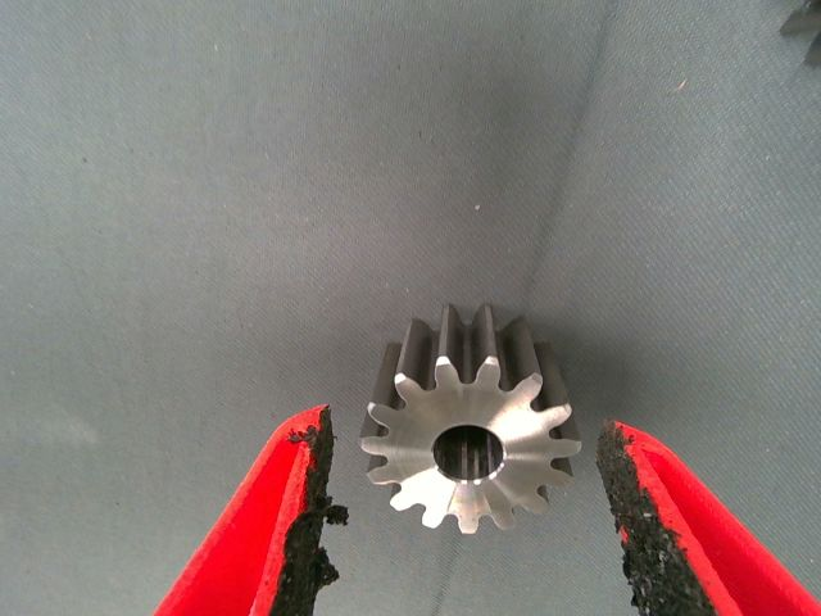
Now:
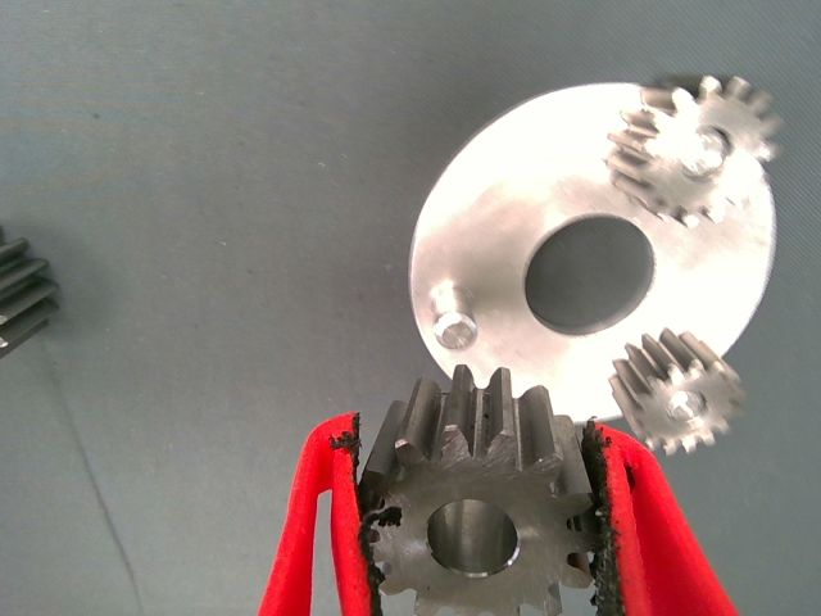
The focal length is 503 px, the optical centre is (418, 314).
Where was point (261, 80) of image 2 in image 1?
out of view
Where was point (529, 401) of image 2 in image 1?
on the gripper
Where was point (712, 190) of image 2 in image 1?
out of view
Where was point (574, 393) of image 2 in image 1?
out of view
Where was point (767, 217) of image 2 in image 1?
out of view
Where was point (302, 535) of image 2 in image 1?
on the gripper
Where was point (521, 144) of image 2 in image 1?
out of view
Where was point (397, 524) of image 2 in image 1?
moved
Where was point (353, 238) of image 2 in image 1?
out of view
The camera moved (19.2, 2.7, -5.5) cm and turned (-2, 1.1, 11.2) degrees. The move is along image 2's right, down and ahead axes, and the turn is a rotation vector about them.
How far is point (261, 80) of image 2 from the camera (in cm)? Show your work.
Match in image 1: out of view, so can't triangulate
Depth by eye ≈ 16.8 cm
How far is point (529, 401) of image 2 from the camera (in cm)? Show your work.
Match in image 1: it moves with the camera, so can't triangulate
Depth by eye ≈ 9.2 cm
